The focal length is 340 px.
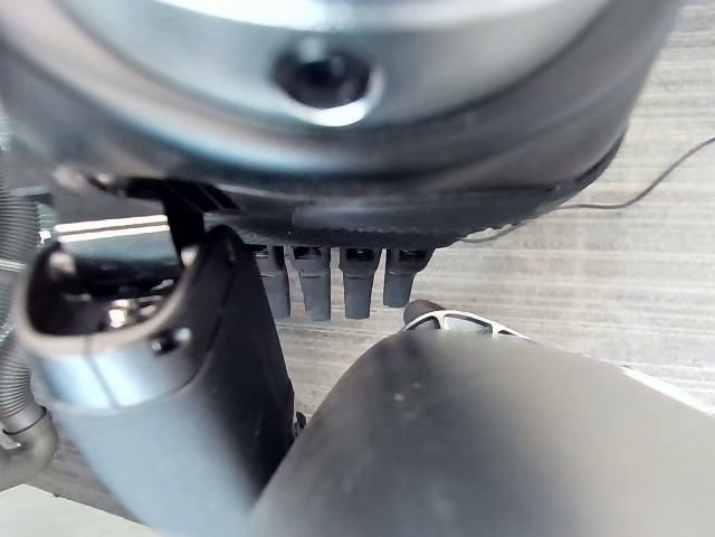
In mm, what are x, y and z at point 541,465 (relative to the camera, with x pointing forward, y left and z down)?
(55, -30, 30)

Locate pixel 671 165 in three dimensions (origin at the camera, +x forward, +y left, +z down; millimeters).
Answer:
(525, -501, -183)

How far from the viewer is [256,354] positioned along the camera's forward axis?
6.5 cm

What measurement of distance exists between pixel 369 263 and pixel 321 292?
28 millimetres

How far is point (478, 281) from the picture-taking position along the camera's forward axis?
614 millimetres

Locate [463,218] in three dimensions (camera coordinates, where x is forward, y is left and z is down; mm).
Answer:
(70, -22, -13)

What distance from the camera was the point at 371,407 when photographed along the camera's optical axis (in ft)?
0.224

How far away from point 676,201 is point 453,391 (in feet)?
2.243

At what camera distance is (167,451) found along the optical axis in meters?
0.055

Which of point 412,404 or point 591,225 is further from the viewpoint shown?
point 591,225

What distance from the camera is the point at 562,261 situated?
0.575m

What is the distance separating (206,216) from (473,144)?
0.161ft

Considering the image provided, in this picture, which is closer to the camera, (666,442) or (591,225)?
(666,442)

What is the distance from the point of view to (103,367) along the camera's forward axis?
0.046m

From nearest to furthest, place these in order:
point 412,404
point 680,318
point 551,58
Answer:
point 551,58 → point 412,404 → point 680,318

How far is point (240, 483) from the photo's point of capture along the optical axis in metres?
0.062

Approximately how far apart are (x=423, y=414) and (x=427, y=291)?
0.591m

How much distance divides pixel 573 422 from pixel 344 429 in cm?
4.7

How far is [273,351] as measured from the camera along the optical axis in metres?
0.073

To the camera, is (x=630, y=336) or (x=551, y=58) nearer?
(x=551, y=58)

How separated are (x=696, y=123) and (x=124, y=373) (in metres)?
0.777

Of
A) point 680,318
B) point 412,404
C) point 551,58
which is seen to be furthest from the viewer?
point 680,318

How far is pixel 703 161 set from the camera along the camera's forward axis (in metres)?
0.513
